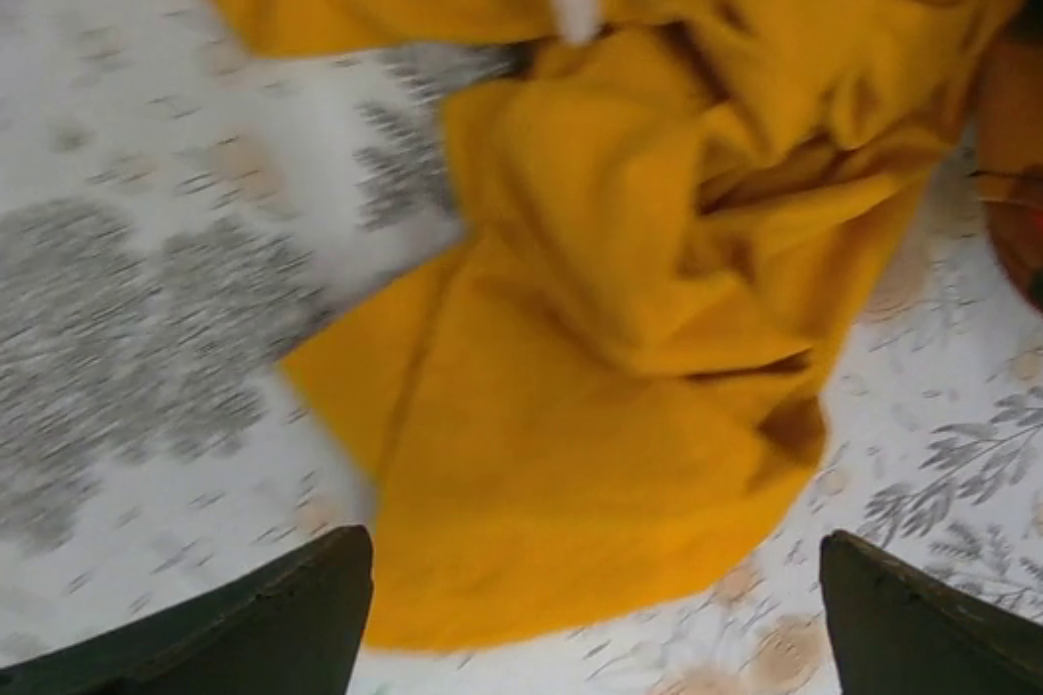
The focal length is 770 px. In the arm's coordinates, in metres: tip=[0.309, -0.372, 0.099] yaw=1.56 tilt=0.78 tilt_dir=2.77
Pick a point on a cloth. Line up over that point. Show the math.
Cloth: pixel (618, 341)
Where the gripper would land: (523, 489)
Offset right in the picture ≈ 0.018 m
Offset up in the picture ≈ 0.038 m
Picture right, in the arm's axes = (cos(yaw), sin(yaw)) = (cos(1.56), sin(1.56)) = (0.011, 1.000)
Picture up, in the arm's axes = (-sin(yaw), cos(yaw)) = (-1.000, 0.011)
Move = offset right * picture right + offset up * picture up = 0.018 * (0.011, 1.000) + 0.038 * (-1.000, 0.011) = (-0.038, 0.018) m
Target = tip + move = (0.309, -0.372) + (-0.038, 0.018) = (0.271, -0.354) m
Distance to move = sqrt((-0.038)^2 + 0.018^2) = 0.042 m
Lined up to begin with (within 0.02 m)? 0.042 >= 0.02, so no
